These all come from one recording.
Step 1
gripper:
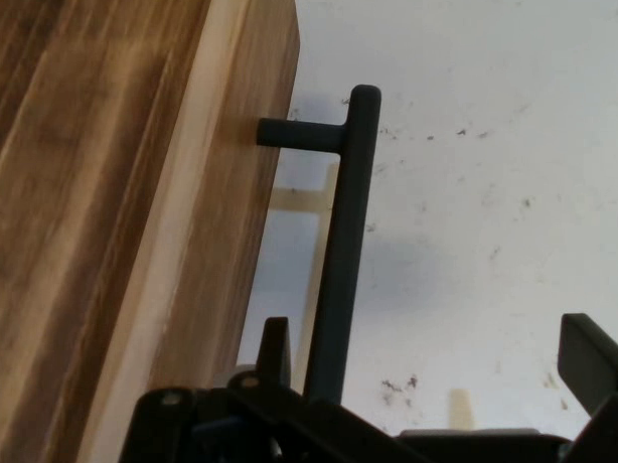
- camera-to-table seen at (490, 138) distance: 13.7 inches
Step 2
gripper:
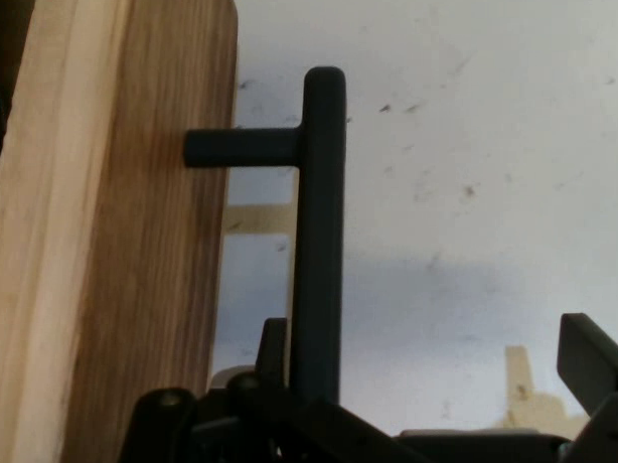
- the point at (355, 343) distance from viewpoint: 9.6 inches
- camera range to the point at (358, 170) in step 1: 10.6 inches
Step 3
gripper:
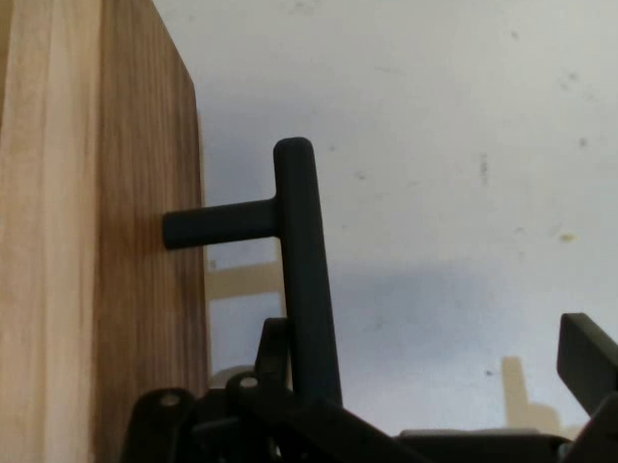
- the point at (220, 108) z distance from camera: 12.1 inches
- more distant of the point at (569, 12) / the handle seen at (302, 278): the point at (569, 12)
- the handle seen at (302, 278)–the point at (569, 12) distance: 8.4 inches
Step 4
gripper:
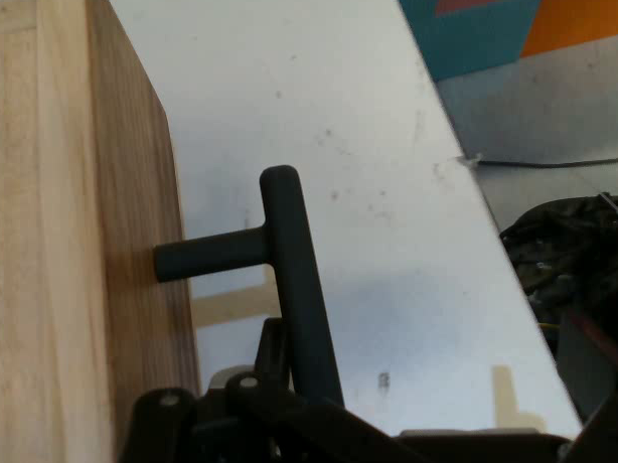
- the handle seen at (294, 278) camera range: 7.2 inches
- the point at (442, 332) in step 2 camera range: 9.5 inches
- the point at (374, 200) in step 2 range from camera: 10.4 inches
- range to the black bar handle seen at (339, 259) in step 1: 9.8 inches
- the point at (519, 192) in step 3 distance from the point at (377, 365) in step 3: 3.9 inches
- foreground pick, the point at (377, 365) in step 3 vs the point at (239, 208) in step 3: the point at (239, 208) in step 3
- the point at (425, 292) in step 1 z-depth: 12.3 inches
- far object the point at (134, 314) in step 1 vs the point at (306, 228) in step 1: the point at (306, 228) in step 1
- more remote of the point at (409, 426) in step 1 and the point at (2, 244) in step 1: the point at (409, 426) in step 1
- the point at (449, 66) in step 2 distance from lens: 11.1 inches
